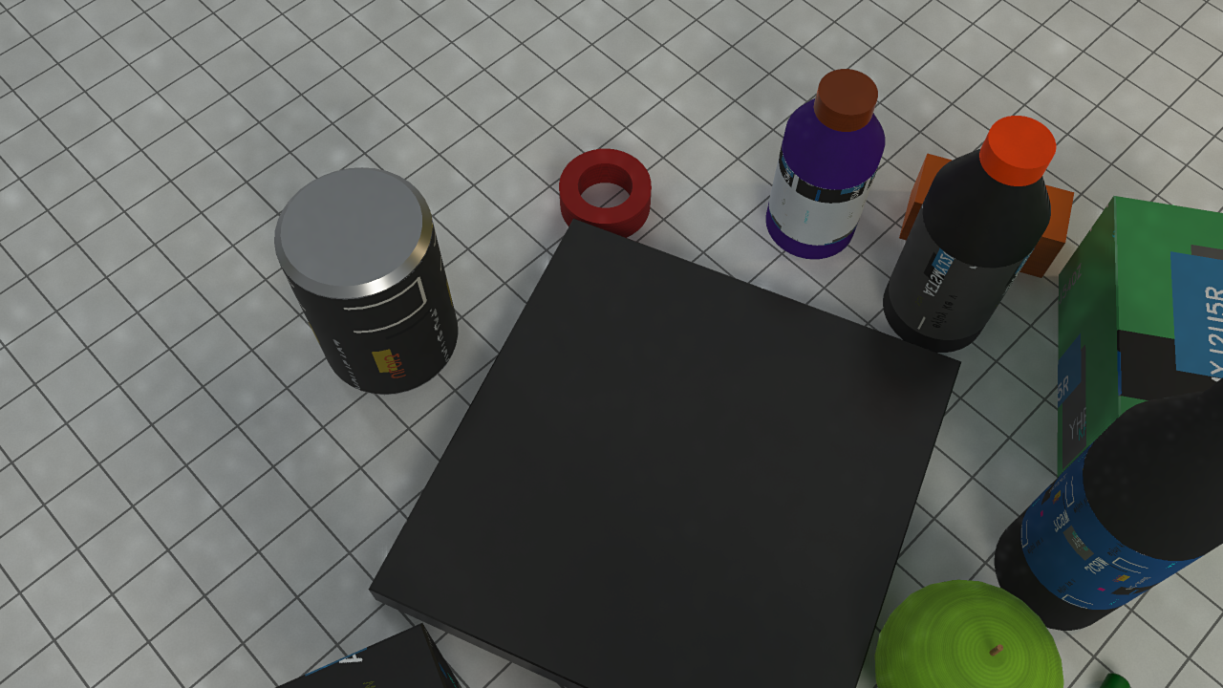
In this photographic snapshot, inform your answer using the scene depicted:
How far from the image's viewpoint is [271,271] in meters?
0.625

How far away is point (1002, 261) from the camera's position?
20.48 inches

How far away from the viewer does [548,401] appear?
1.852 ft

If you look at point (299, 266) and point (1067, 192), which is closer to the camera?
point (299, 266)

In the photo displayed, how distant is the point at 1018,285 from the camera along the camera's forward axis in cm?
62.4

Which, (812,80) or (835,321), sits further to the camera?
(812,80)

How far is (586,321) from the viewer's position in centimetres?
58.7

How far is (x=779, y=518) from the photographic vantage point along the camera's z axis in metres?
0.535

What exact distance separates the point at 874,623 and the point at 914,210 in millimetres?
235

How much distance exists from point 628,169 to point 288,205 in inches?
8.16

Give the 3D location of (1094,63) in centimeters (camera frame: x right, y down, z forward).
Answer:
(31.2, -18.1, 70.3)

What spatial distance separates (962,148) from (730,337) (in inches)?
8.31

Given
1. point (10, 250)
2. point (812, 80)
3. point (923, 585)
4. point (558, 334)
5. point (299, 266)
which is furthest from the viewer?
point (812, 80)

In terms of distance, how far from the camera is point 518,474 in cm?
54.6

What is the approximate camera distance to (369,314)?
51.0cm

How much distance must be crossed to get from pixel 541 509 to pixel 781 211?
21.6 centimetres

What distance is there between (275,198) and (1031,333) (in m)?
0.445

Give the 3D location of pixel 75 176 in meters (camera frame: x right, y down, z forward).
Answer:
(-0.324, -0.101, 0.657)

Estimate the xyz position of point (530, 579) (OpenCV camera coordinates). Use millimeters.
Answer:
(-39, 113, 520)

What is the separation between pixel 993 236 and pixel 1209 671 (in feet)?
0.769

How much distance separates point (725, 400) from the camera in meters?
0.565

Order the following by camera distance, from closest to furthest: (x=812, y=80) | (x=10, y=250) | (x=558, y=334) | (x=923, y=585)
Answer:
(x=923, y=585)
(x=558, y=334)
(x=10, y=250)
(x=812, y=80)
